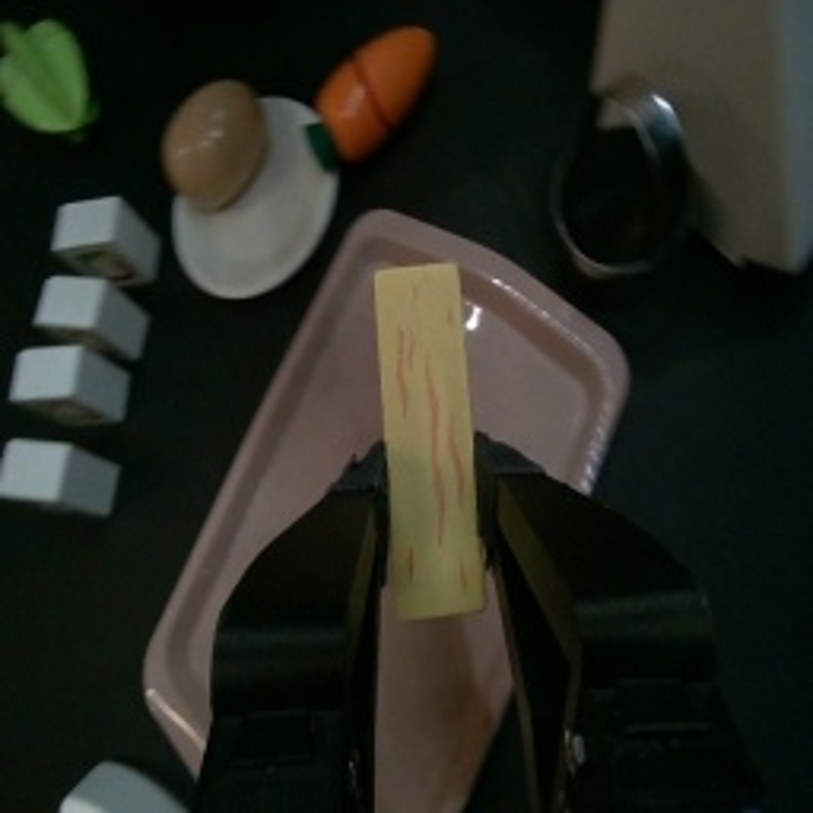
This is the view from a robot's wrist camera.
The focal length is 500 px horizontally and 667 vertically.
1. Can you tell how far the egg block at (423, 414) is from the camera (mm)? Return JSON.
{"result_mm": 129}
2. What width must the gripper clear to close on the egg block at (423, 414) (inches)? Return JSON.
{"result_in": 0.9}
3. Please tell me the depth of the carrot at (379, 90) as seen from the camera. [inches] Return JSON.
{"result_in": 10.4}
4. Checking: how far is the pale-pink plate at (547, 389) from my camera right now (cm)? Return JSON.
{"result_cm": 23.3}
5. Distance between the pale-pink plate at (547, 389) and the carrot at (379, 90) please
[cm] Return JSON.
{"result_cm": 14.8}
